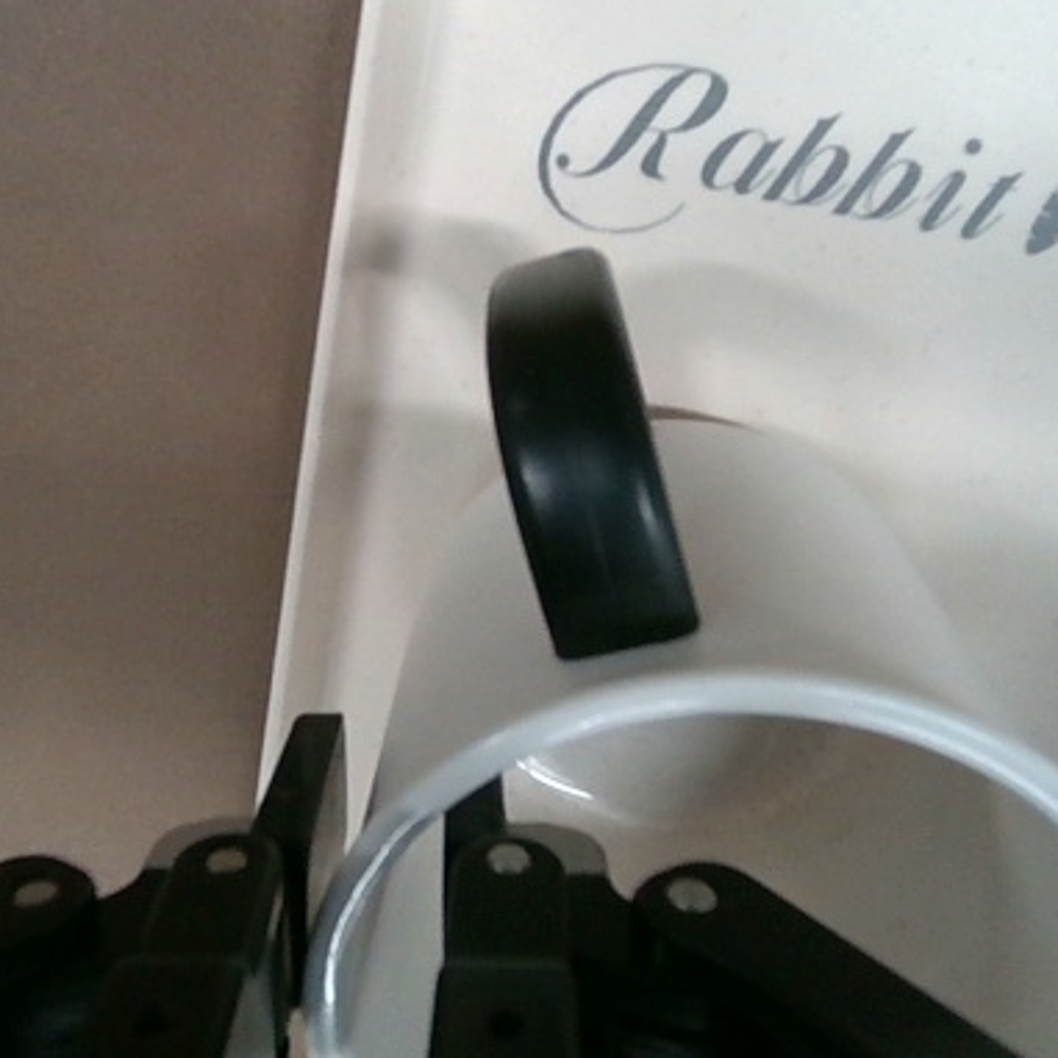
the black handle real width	16 millimeters
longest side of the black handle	47 millimeters
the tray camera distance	162 millimeters
